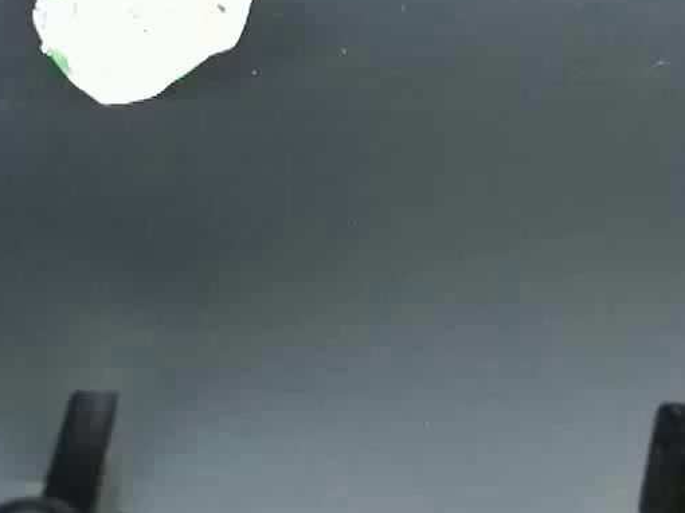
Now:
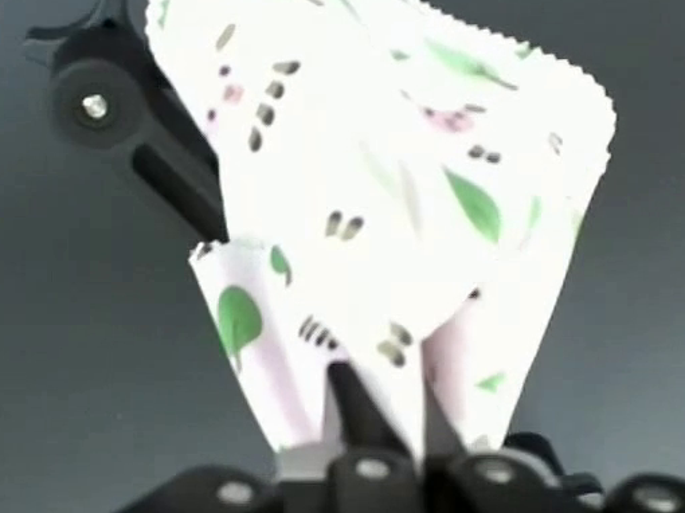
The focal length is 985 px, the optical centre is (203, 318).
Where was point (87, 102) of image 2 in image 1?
out of view
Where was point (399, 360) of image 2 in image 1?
moved
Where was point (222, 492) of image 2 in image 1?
on the gripper
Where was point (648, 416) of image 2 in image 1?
[183, 476]
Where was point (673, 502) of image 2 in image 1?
on the gripper
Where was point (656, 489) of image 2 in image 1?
on the gripper
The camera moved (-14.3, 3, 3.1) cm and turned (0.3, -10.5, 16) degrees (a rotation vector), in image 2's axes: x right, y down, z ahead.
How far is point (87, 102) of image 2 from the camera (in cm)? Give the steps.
Same point in image 1: out of view, so can't triangulate
Depth by eye ≈ 25.1 cm
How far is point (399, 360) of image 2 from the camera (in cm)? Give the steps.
Same point in image 1: it moved, so can't triangulate
Depth by eye ≈ 16.1 cm
